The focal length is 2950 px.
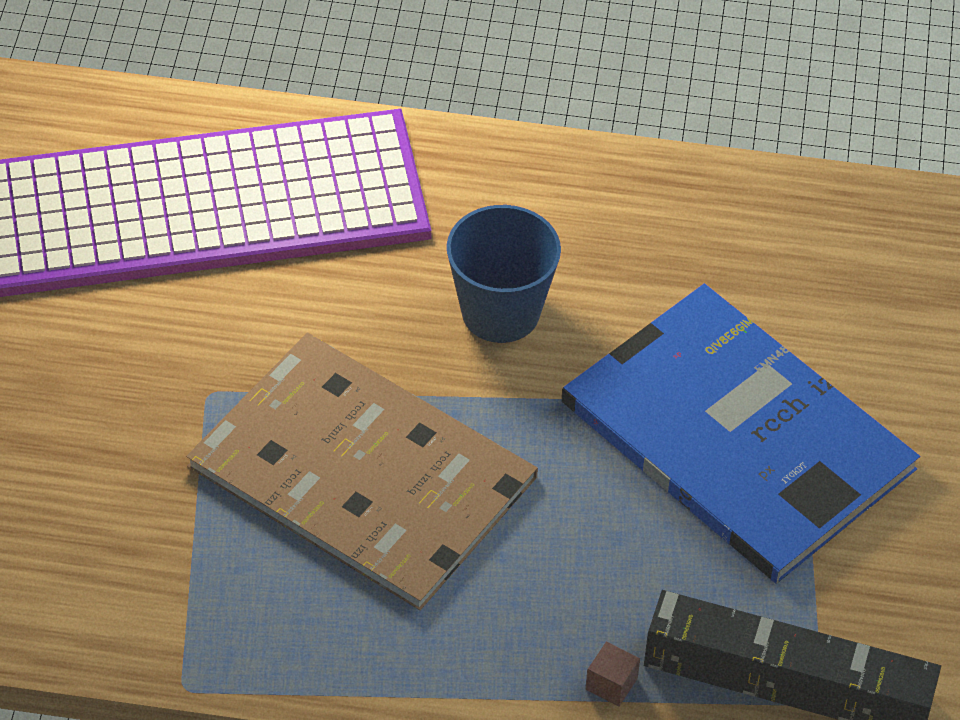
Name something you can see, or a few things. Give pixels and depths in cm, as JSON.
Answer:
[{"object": "book", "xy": [740, 431], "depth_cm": 213.9}]

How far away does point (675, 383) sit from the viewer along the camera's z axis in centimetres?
216.5

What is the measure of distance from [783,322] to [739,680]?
33.2cm

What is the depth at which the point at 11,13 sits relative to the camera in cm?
327.4

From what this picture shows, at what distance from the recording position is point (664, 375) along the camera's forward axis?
2.169m

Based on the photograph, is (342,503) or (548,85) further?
(548,85)

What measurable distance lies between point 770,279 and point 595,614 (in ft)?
1.110

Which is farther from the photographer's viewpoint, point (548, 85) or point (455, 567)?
point (548, 85)

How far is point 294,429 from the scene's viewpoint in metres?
2.135

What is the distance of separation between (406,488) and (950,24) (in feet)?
4.615

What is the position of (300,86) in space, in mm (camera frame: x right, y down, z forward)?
(-196, -299, 3216)

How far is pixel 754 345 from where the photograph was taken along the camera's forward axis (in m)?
2.189

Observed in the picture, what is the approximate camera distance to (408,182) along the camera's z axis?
7.494 ft

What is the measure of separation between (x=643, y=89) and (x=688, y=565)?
122.3cm

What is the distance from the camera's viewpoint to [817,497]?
2104 millimetres

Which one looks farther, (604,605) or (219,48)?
(219,48)

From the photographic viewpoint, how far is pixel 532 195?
229.8 cm

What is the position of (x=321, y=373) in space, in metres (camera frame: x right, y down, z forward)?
(-0.117, 0.010, 2.167)
